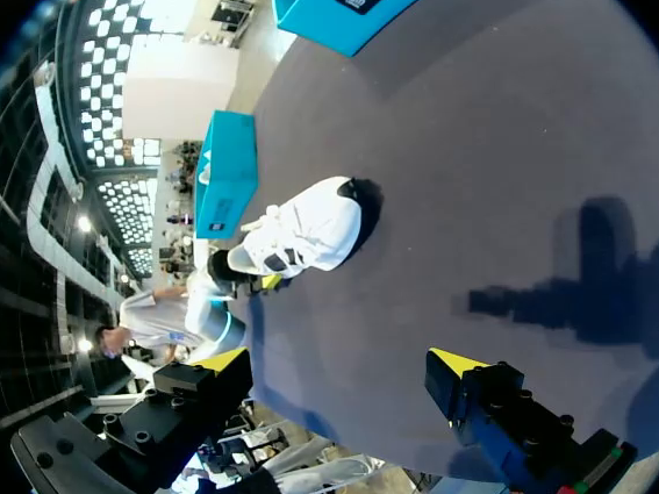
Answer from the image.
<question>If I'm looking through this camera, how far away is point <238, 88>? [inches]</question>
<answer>I'd estimate 164.3 inches.</answer>
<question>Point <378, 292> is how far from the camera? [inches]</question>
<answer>It's roughly 11.8 inches from the lens.</answer>
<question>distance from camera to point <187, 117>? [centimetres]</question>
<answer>I'd estimate 464.7 centimetres.</answer>
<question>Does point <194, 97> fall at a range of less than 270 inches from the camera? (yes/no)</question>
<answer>yes</answer>
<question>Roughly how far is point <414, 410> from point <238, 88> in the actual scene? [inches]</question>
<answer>~225.0 inches</answer>
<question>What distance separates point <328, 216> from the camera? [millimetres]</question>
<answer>Around 285 millimetres.</answer>
